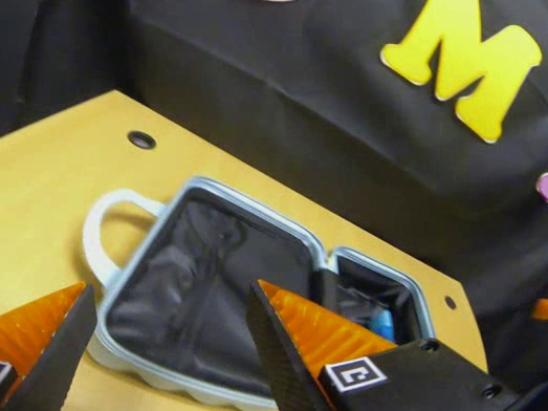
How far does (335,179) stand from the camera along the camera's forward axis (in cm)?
68.8

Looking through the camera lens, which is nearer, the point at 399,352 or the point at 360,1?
the point at 399,352

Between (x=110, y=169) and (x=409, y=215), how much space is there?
640mm

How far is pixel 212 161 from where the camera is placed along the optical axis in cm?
59.3

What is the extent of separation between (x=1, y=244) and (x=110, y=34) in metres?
0.511

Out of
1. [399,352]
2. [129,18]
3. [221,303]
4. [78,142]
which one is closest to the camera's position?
[399,352]

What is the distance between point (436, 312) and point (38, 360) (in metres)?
0.716

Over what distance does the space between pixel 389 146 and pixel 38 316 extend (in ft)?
2.152

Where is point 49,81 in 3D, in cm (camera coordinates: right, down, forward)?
(-46.0, -28.7, 52.8)

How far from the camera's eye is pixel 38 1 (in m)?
0.399

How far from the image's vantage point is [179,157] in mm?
539

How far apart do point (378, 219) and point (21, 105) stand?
0.852m

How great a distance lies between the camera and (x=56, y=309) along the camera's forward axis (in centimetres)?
10.6

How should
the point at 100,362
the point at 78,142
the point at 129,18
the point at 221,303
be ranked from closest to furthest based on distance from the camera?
1. the point at 100,362
2. the point at 221,303
3. the point at 78,142
4. the point at 129,18

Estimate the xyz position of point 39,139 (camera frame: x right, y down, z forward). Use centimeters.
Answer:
(-30.5, -9.0, 34.8)

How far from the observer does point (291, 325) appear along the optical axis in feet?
0.400

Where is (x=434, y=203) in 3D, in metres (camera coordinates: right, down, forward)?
(0.380, 0.013, 0.720)

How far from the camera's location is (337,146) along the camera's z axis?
2.109 feet

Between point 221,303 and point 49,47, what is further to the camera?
point 49,47

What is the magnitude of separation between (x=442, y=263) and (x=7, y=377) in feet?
3.155

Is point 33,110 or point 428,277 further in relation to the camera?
point 428,277

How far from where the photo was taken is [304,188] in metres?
0.702

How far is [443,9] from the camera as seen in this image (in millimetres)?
481
